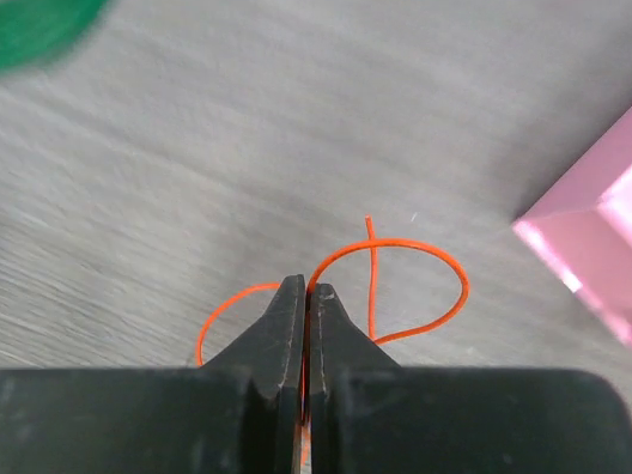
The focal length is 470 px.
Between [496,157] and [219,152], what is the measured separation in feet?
0.472

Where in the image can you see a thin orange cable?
(411, 242)

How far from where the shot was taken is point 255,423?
45 mm

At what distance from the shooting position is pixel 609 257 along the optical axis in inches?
7.69

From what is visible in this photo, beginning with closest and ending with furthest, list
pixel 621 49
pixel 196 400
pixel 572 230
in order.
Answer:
pixel 196 400 → pixel 572 230 → pixel 621 49

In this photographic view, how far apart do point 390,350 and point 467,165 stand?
10.3 centimetres

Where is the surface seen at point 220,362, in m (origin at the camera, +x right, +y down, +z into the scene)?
(-0.017, 0.022, 0.083)

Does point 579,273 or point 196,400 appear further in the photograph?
point 579,273

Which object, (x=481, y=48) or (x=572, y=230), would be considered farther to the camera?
(x=481, y=48)

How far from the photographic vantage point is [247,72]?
0.796 feet

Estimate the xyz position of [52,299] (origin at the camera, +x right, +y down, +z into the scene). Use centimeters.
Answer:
(-13.2, 3.1, 23.2)

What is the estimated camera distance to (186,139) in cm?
23.9

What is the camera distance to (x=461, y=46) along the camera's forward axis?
9.77 inches

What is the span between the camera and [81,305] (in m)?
0.232

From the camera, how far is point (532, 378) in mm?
34

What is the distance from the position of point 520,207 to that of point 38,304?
0.820ft

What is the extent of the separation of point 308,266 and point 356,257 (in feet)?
0.081

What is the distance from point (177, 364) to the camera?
23.2 cm
